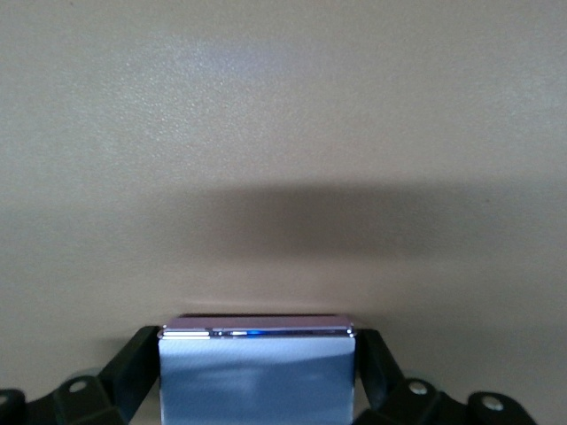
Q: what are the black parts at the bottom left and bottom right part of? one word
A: Gripper
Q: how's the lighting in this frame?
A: It's fairly dim and uneven, with a soft dark shadow across the middle and a faint glare near the top.
Q: Checking: how far is point (310,243) from my camera right now in cm?
A: About 13.6 cm
Q: Find out if point (395,259) is farther than 20 cm from the camera
Reply YES or NO.
A: NO
Q: how far away is the point seen at (258,376) from the camera in this shot
I need it in cm.
A: About 12.5 cm
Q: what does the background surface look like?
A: It's a plain, mostly bare greyish-beige surface with a slight sheen.
